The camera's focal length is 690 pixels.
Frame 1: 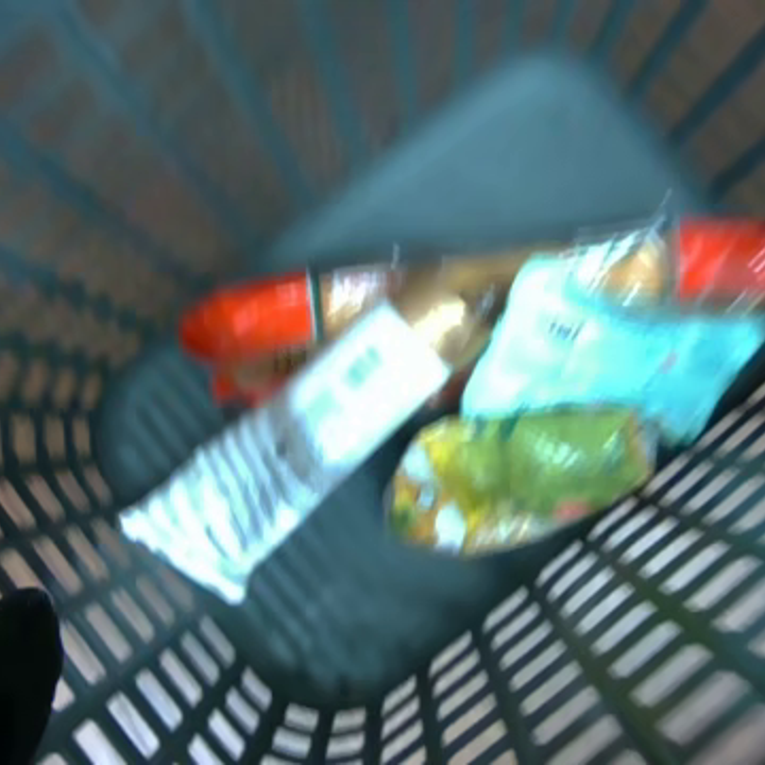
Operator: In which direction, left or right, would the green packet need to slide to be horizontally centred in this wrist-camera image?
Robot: left
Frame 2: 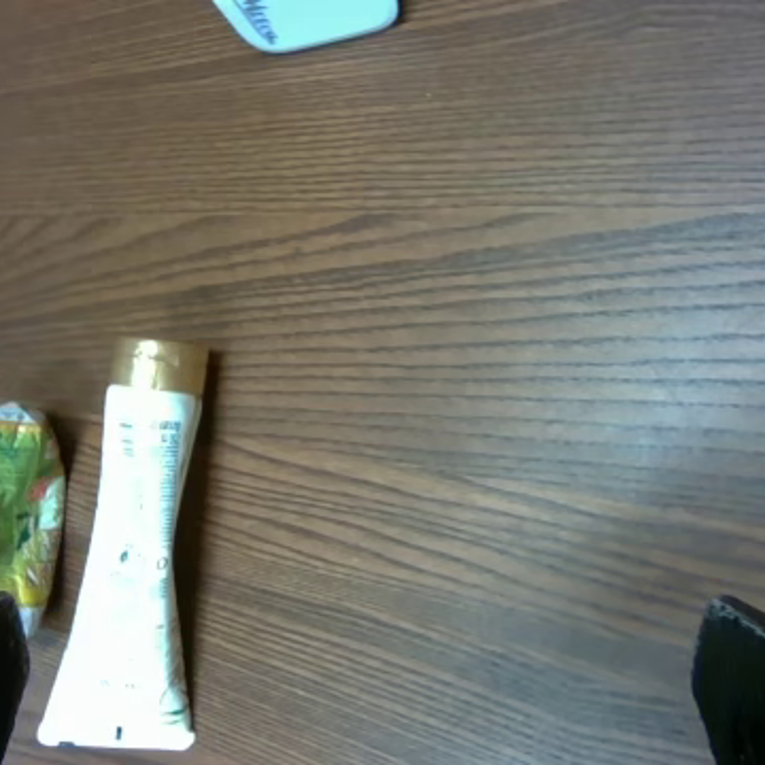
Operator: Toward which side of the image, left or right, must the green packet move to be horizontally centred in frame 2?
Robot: right
